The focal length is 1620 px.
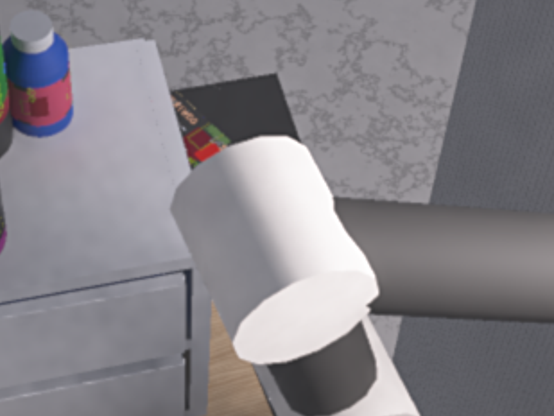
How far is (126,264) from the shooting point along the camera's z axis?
3.997 ft

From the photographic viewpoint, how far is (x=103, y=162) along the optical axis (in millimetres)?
1270

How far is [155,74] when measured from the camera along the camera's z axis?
4.333 ft

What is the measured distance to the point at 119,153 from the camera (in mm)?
1275

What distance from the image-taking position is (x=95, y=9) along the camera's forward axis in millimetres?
2907

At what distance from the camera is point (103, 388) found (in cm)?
133.3
